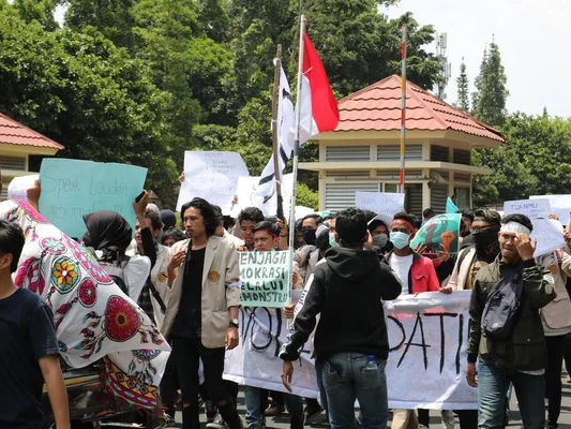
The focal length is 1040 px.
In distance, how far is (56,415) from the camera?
165 inches

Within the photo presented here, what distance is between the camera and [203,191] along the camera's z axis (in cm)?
1255

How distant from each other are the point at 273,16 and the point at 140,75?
61.7 feet

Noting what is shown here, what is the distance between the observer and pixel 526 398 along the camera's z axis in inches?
268

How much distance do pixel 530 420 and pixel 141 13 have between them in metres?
56.4

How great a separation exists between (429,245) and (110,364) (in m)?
4.79

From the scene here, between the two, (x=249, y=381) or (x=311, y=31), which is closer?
(x=249, y=381)

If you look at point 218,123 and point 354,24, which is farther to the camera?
point 218,123

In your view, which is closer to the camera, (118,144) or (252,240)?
(252,240)

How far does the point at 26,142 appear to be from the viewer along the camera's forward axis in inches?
924

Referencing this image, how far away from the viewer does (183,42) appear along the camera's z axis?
57.8 meters

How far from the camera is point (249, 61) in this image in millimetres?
55032

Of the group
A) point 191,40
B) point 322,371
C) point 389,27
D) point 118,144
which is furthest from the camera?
point 191,40

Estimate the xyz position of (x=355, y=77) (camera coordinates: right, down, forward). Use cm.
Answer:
(332, -651, 4959)

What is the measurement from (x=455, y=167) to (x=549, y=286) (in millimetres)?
17654

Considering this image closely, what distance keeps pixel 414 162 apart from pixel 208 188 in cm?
1139

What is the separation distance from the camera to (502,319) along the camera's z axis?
6.69m

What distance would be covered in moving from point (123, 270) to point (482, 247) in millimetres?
2859

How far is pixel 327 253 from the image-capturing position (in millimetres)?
6480

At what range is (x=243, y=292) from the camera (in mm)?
9055

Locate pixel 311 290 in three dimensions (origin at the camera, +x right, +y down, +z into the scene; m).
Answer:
(0.16, 0.46, 6.40)

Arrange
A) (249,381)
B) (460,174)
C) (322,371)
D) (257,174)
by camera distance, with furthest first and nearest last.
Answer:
(257,174) > (460,174) > (249,381) > (322,371)

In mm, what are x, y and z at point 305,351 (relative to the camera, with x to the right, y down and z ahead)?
(181, 1212, 9226)
